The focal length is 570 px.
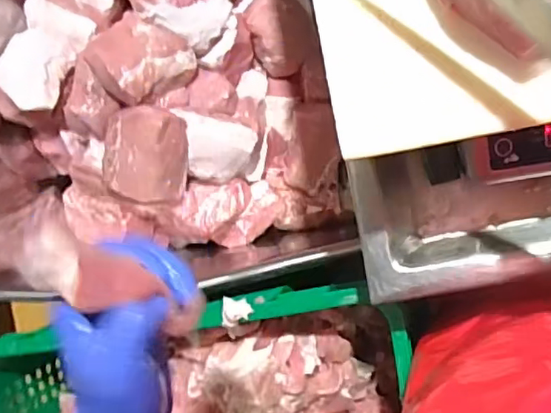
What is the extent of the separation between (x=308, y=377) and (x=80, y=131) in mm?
574

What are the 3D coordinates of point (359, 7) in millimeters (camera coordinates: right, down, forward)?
(59, -136, 384)

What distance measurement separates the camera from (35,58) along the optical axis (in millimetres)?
986

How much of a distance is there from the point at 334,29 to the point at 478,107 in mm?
111

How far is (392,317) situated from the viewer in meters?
0.604

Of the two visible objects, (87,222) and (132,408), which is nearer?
(132,408)

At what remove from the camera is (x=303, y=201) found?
108.4 cm

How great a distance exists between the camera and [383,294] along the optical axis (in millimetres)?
508

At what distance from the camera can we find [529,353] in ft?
1.140

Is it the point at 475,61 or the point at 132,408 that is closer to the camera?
the point at 132,408

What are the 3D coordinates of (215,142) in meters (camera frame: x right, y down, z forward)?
(-0.091, -0.109, 1.002)

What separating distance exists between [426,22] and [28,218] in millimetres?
883

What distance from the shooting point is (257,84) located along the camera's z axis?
1078mm

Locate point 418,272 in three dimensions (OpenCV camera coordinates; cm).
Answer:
(12.8, 5.8, 49.3)

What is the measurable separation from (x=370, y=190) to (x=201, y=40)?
1.931 feet

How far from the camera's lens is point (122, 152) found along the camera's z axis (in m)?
0.956

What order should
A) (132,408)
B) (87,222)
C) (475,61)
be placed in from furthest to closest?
(87,222) → (475,61) → (132,408)

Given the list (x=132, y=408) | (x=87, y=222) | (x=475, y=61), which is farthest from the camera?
(x=87, y=222)

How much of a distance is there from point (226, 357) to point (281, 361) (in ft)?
0.212

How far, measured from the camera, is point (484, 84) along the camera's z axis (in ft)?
1.175

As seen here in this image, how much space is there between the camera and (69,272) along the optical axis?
307 millimetres

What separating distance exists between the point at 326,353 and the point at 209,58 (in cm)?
54.8
